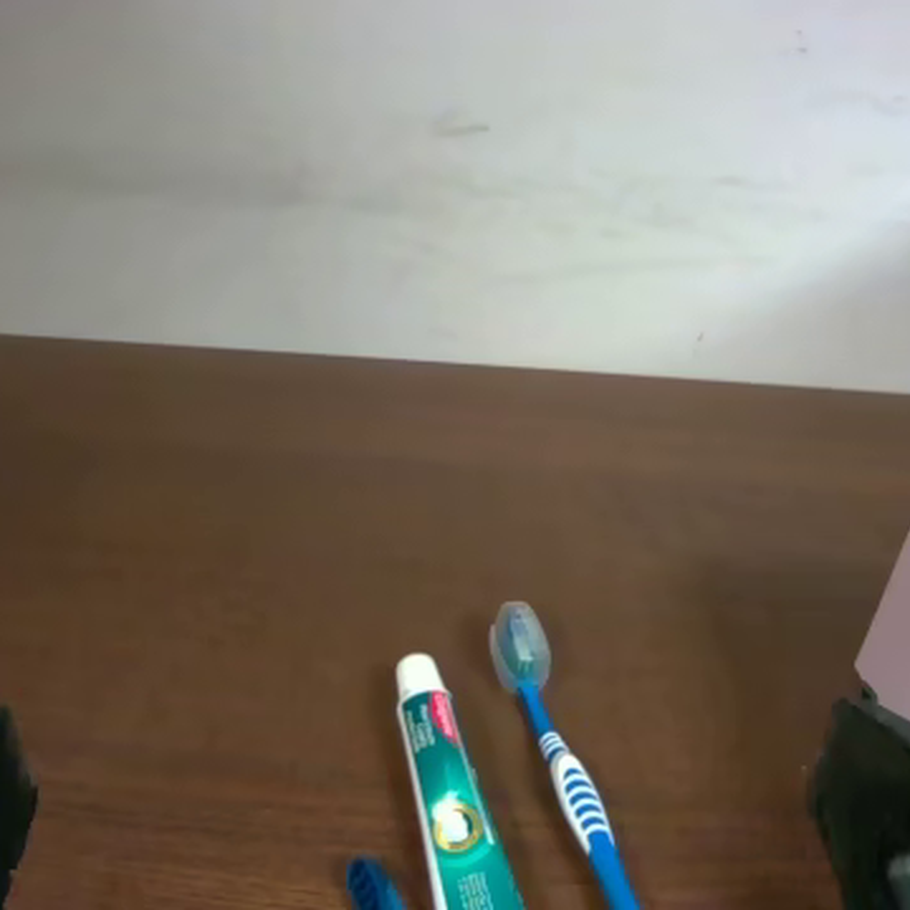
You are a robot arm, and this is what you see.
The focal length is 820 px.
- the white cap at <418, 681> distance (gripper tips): 21.9 centimeters
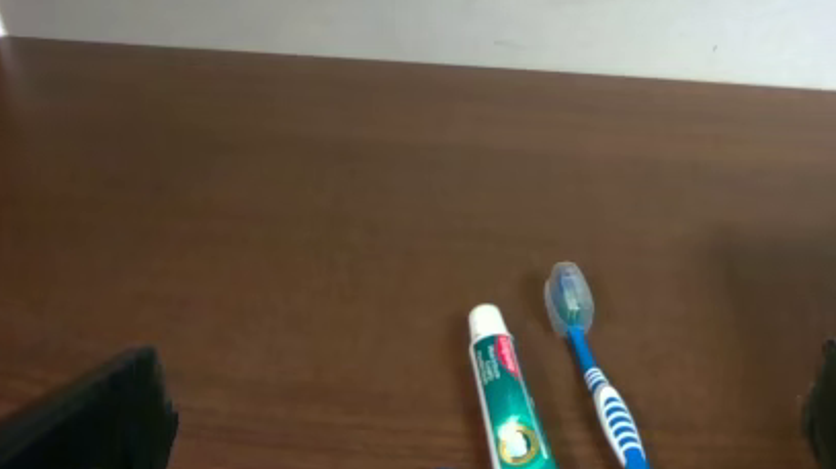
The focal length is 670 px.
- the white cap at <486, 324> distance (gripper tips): 22.0 centimeters
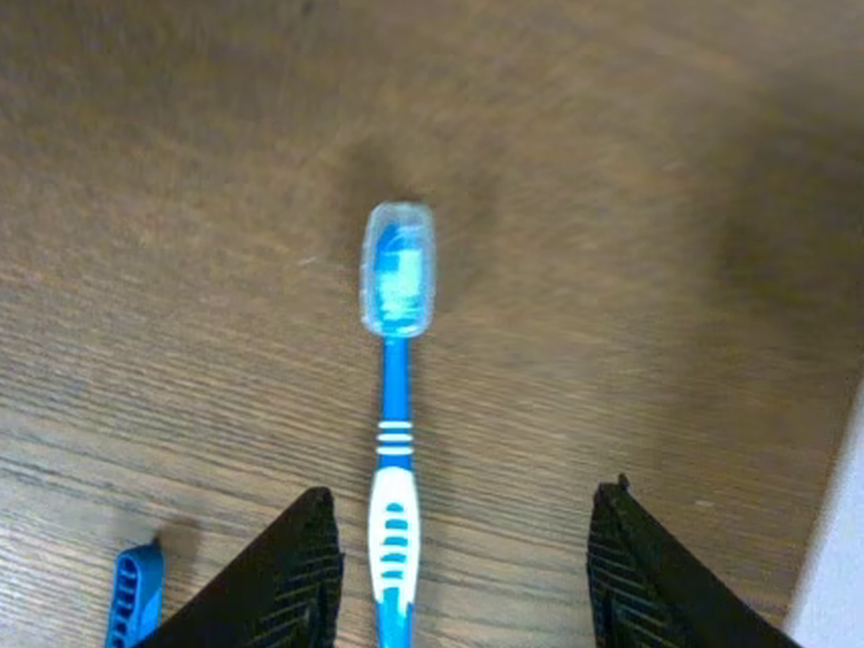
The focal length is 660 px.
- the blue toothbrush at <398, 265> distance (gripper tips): 8.8 centimeters
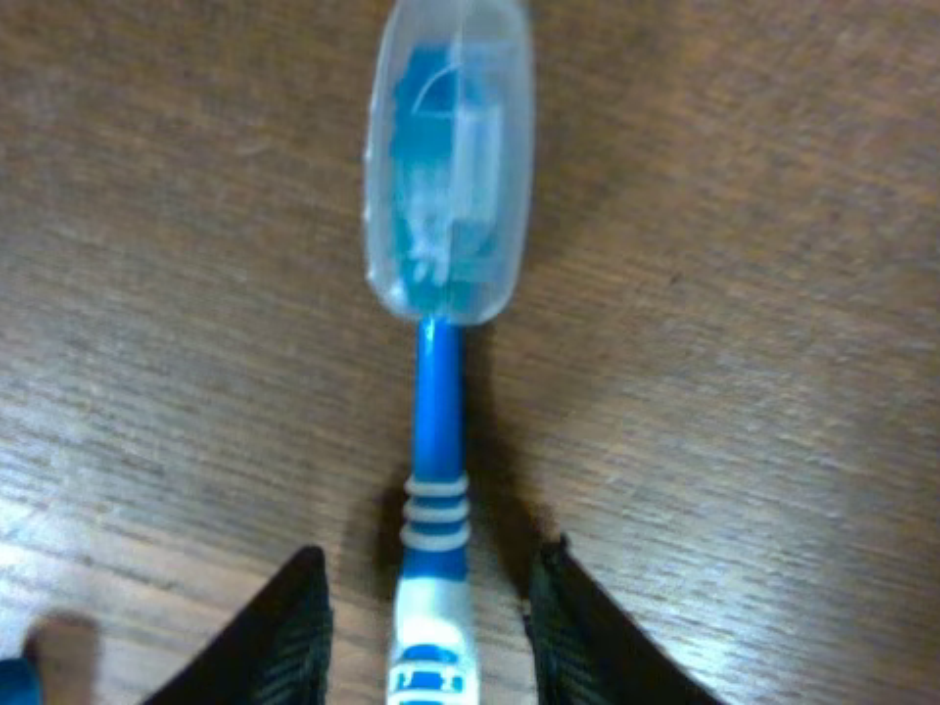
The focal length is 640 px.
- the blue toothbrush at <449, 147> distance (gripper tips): 6.3 centimeters
